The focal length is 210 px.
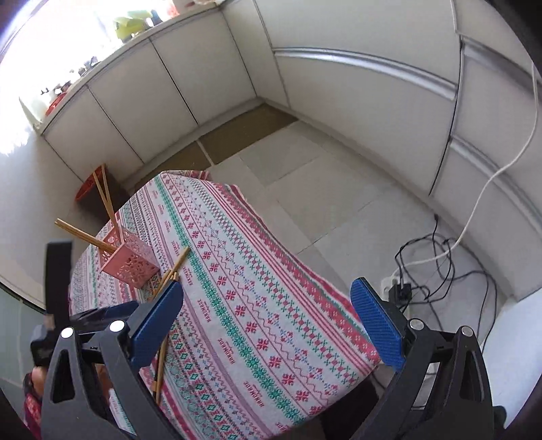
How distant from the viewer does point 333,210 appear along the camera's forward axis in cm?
62.3

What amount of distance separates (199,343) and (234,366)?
64mm

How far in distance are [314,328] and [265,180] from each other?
635mm

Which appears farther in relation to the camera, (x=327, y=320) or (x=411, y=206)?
(x=411, y=206)

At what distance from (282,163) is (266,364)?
732 mm

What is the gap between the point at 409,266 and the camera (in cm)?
44.8

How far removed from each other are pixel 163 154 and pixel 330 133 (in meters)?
0.95

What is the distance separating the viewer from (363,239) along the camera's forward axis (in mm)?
543

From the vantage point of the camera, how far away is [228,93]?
1.04 meters

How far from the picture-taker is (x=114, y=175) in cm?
100.5

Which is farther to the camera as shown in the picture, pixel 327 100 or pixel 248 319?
pixel 327 100

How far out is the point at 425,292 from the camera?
0.39 meters

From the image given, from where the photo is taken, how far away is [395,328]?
0.204 feet

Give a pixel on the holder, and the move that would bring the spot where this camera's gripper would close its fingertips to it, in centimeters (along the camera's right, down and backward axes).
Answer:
(130,264), offset (-24.0, 3.5, -17.4)

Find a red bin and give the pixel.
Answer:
(90,186)

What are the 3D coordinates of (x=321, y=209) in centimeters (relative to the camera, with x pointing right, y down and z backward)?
(17.1, -4.4, -63.9)

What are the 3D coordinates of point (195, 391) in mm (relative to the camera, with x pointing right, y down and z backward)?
(-103, 239, -211)

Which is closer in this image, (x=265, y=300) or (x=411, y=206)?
(x=265, y=300)

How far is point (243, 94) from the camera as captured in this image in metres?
1.09
